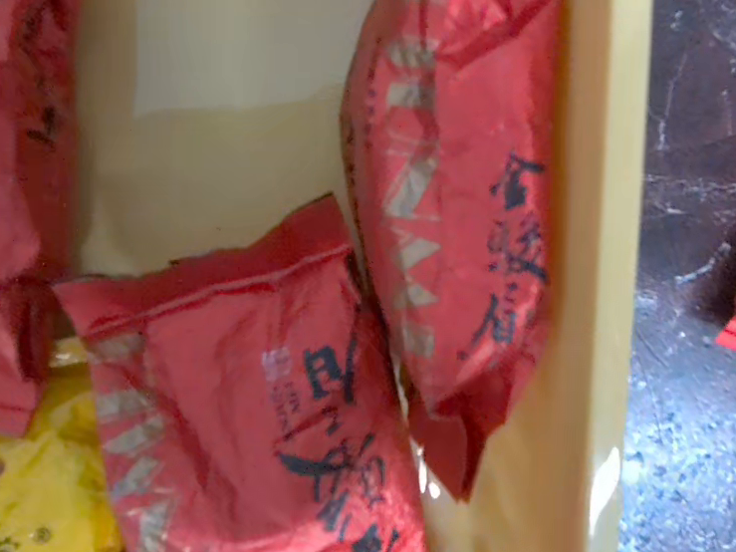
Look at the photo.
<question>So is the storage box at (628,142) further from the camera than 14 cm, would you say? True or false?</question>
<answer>False</answer>
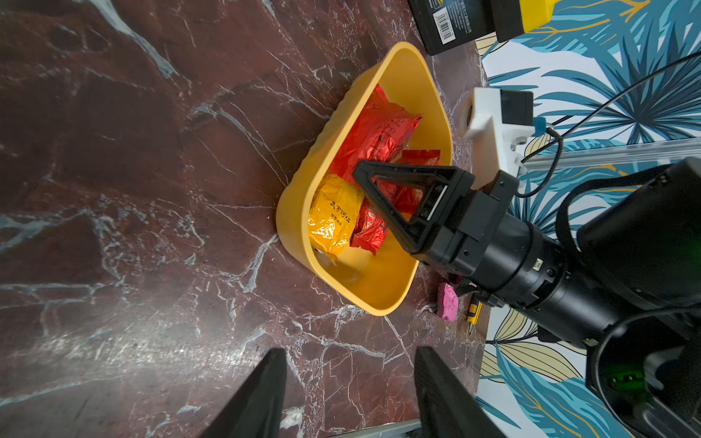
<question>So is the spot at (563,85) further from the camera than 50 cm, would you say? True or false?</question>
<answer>True</answer>
